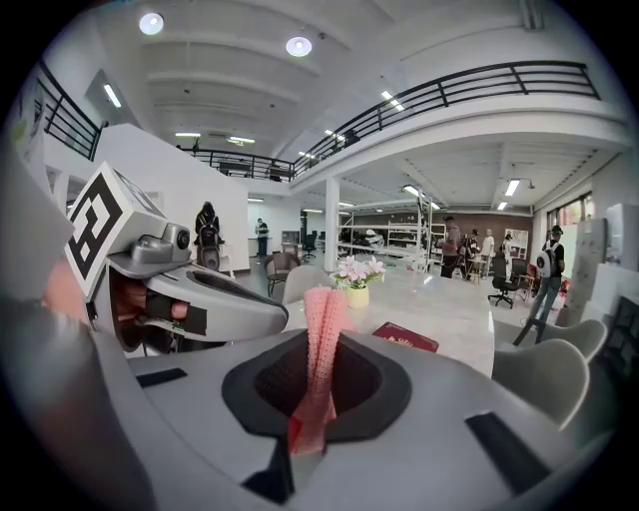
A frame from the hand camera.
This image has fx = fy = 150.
[request] If I'm looking through this camera, how far away is the point at (281, 158) in meters? No need to be exact.
[reply] 4.8 m
[request] Which one is farther, camera-wise: the point at (223, 169) or the point at (430, 155)?
[reply] the point at (223, 169)
[request] checking depth order, the point at (281, 235) or the point at (450, 291) nearer the camera?
[reply] the point at (450, 291)
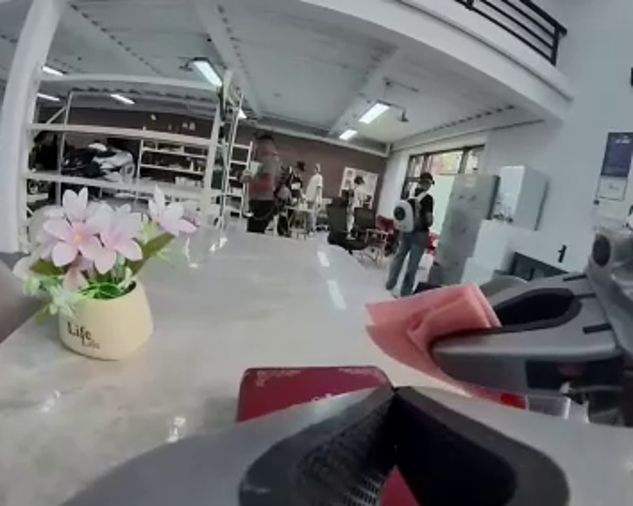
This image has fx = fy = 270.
[request] If I'm looking through this camera, how far away is the point at (583, 59) in meters? No need to be exact.
[reply] 1.6 m
[request] Which one is farther, camera-wise: the point at (244, 120) or the point at (514, 38)?
[reply] the point at (244, 120)
[request] checking depth order, the point at (467, 210) or the point at (626, 197) nearer the camera?
[reply] the point at (626, 197)
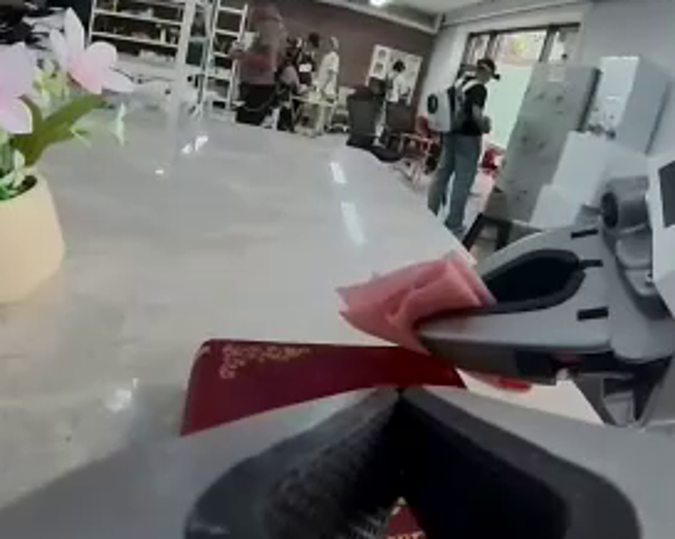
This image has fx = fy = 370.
[request] If I'm looking through this camera, how far away is the point at (369, 112) in meters? No need to be exact.
[reply] 3.5 m
[request] Which one is farther, camera-wise: the point at (362, 297) or the point at (555, 332)?
[reply] the point at (362, 297)
[request] checking depth order, the point at (639, 189) or the point at (394, 327) nearer the camera?
[reply] the point at (639, 189)
